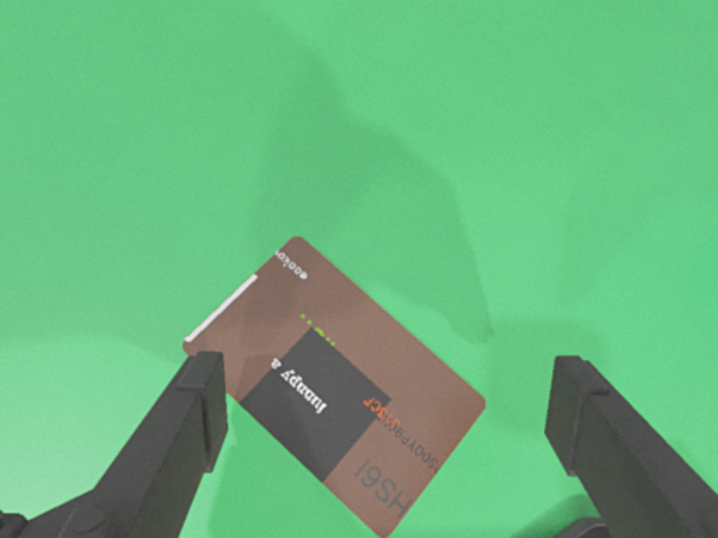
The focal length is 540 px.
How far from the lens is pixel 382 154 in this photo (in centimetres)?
20.2

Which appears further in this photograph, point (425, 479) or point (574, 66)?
point (574, 66)

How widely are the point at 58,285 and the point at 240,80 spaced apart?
0.098 m

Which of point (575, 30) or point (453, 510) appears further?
point (575, 30)

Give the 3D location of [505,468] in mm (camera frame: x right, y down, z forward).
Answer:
(46, 63, 171)

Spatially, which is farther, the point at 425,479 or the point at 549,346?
the point at 549,346

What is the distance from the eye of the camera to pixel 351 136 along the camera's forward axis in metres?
0.203

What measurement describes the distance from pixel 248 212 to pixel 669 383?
0.518ft

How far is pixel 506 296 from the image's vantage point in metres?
0.190

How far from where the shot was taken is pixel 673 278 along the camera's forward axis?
20.2cm

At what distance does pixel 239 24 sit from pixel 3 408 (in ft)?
0.520

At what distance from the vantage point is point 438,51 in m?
0.222

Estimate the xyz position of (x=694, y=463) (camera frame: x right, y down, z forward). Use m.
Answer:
(0.112, 0.065, 0.180)

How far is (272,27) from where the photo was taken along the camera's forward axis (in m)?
0.215

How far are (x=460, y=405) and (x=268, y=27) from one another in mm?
161

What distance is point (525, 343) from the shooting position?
0.608ft

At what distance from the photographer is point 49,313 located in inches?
6.59
